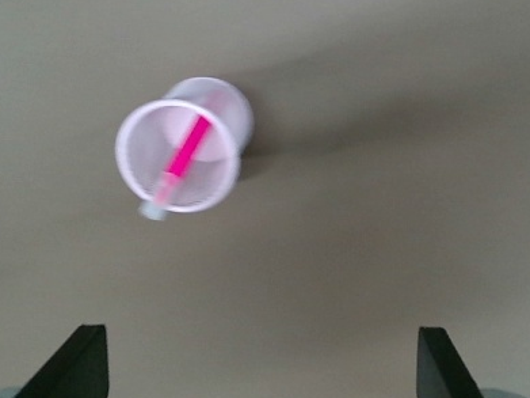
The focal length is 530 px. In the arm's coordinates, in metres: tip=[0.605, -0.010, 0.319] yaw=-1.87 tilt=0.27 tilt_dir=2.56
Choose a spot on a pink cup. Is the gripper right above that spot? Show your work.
Pink cup: pixel (175, 143)
Going straight down, the gripper lands at: (312, 88)
Offset right in the image ~ -0.126 m
Offset up in the image ~ -0.050 m
Image right, in the arm's axes = (cos(yaw), sin(yaw)) = (cos(-1.87), sin(-1.87)) = (-0.295, -0.956)
Image up, in the arm's axes = (-sin(yaw), cos(yaw)) = (0.956, -0.295)
Move = offset right * image right + offset up * image up = -0.126 * (-0.295, -0.956) + (-0.050) * (0.956, -0.295) = (-0.011, 0.135) m
New position = tip + move = (0.605, -0.010) + (-0.011, 0.135) = (0.594, 0.125) m
Length of the move = sqrt((-0.011)**2 + 0.135**2) = 0.135 m
Lined up (within 0.02 m)? 0.135 >= 0.02, so no
